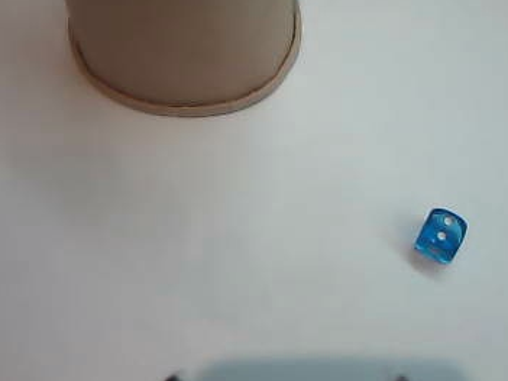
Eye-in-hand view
Input: How wide should I open the fingers to get around the blue cube?
Output: 11 mm.
Input: Depth reading at the blue cube?
Output: 186 mm.
